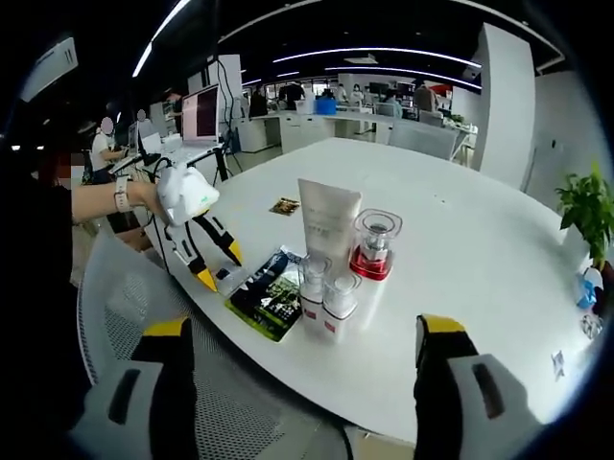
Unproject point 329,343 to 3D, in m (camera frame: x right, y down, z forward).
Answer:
(0.032, 0.146, 0.228)

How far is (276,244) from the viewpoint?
394mm

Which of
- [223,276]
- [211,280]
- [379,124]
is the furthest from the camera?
[379,124]

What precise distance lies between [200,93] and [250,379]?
2.947ft

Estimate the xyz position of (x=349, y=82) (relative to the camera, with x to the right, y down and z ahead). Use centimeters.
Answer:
(117.5, -383.8, 416.1)

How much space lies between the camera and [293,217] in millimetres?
470

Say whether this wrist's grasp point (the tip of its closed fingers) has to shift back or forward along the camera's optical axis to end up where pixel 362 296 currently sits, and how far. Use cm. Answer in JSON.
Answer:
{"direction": "forward", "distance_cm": 5.7}

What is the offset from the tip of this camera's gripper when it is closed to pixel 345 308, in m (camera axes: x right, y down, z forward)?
(0.026, 0.017, 0.045)

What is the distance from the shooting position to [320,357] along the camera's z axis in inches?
8.38

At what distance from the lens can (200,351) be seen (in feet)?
0.719

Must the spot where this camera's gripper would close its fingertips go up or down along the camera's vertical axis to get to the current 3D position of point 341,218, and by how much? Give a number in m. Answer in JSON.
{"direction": "up", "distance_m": 0.065}

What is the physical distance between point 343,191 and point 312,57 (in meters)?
6.032

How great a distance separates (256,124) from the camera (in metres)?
3.311

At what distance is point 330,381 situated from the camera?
18.5 cm

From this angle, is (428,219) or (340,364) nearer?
(340,364)

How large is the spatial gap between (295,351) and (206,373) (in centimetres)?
12.5

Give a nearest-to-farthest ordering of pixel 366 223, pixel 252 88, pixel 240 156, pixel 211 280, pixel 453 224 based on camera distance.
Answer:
pixel 366 223 < pixel 211 280 < pixel 453 224 < pixel 240 156 < pixel 252 88

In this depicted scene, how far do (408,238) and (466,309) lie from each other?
19.5cm

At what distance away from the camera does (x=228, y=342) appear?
23.5 cm

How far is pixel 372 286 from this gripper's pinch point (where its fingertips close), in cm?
6.8

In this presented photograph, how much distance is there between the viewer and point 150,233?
1.502ft

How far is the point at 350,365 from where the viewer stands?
20.0 cm

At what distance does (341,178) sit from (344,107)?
11.899 feet

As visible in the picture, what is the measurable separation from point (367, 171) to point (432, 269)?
0.472 m

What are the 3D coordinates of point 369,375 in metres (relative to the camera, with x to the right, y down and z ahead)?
(0.078, 0.174, 0.186)

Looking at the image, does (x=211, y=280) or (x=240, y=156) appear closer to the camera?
(x=211, y=280)
